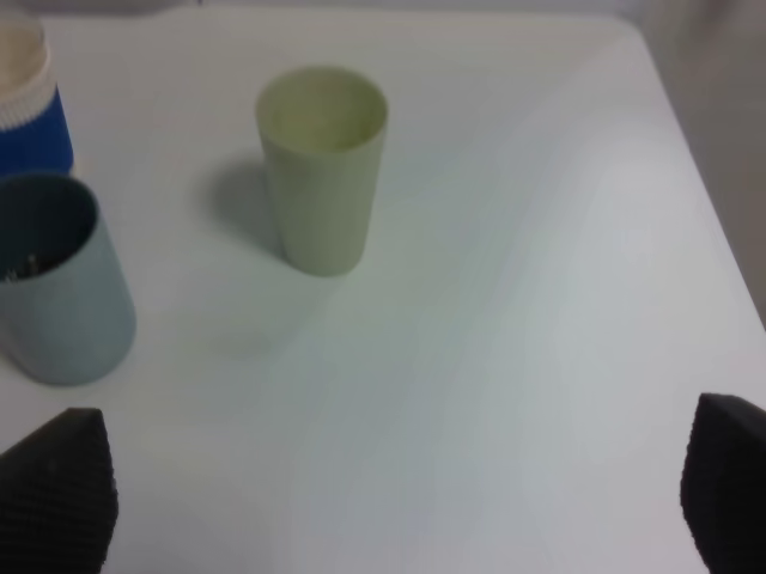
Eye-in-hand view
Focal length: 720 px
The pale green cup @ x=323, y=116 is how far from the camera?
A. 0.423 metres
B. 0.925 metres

A

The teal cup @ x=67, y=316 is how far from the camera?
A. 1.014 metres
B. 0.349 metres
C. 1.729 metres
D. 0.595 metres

B

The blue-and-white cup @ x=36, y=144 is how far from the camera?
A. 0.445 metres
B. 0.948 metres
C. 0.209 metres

A

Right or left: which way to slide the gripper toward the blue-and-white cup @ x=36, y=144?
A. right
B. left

B

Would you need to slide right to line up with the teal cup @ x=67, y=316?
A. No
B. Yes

A

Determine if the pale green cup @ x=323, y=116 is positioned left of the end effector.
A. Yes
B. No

A

